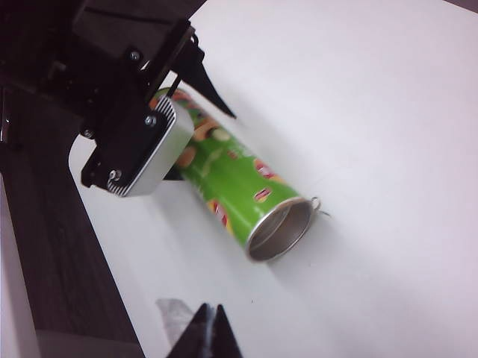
fingertips → the can (mm)	170
